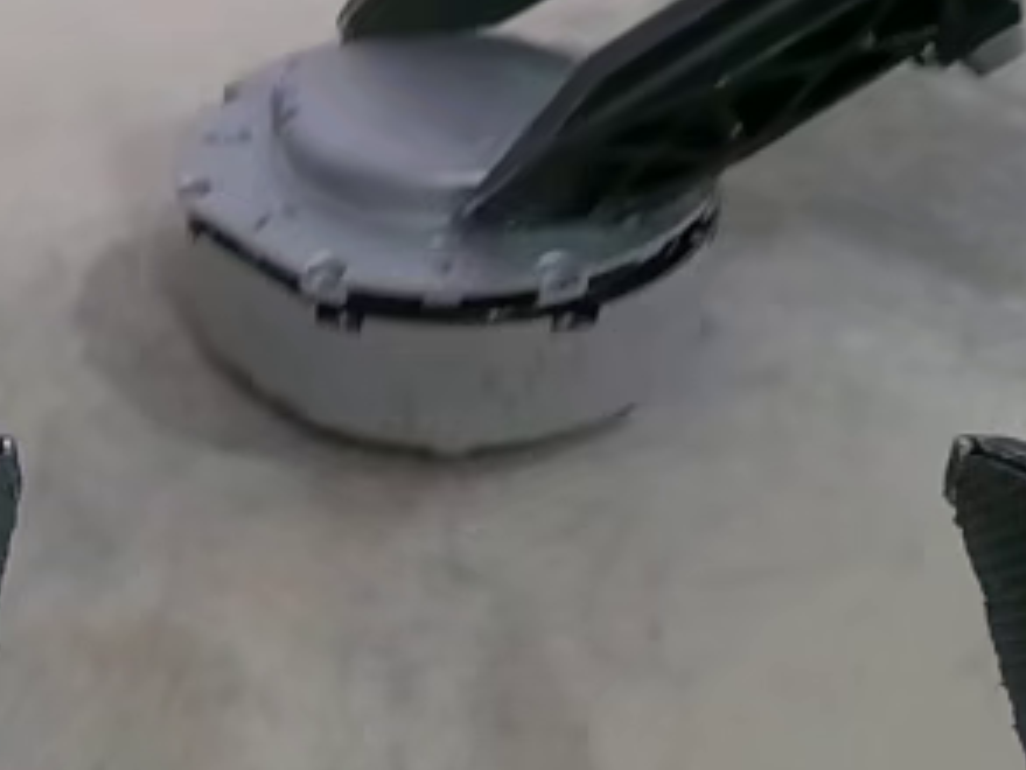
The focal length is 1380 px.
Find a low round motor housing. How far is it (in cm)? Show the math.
Position in the image: (400, 323)
Edges: (190, 245), (705, 245)
Size in pixels = 705 − 190 = 515 px
True size ≈ 7.9 cm
Distance = focal length × true size ÷ size in pixels = 1380 × 7.9 ÷ 515 = 21.2 cm
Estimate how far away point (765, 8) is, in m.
0.186
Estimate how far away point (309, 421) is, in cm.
22.6
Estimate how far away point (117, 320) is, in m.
0.246
